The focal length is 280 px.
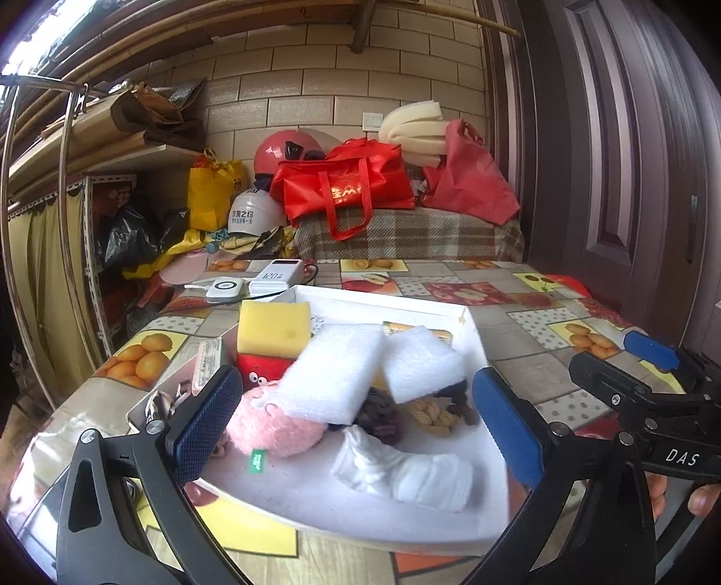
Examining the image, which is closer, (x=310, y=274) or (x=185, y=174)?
(x=310, y=274)

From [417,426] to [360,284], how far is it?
0.357 metres

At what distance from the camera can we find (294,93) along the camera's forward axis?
901 millimetres

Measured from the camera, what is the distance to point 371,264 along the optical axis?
661 millimetres

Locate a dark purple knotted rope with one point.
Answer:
(381, 412)

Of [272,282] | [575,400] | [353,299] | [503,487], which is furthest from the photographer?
[272,282]

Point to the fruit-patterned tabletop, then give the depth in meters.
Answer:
(532,324), 0.384 meters

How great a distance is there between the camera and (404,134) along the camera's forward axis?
773 mm

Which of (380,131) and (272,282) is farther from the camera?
(380,131)

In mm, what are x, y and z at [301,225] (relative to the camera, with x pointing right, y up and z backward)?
(-159, 202, -784)

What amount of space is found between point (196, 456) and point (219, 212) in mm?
927

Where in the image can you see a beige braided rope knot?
[431, 416]

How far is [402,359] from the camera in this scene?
19.2 centimetres

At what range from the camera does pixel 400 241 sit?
80.8 centimetres

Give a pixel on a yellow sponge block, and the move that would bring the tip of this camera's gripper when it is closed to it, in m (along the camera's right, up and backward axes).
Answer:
(274, 326), offset (-0.063, 0.010, -0.076)

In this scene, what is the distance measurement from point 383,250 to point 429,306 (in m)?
0.484

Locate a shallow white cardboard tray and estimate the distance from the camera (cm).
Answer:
(473, 333), 29.4 cm

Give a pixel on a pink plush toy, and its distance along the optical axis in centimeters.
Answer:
[275,432], 15.5 centimeters

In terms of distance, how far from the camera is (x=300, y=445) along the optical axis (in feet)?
0.539

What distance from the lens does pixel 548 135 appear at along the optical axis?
0.668 metres

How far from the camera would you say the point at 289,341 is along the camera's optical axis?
0.676ft

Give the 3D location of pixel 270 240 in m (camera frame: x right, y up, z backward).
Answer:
(-0.274, 0.173, -0.845)

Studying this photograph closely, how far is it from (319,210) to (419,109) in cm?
47.0
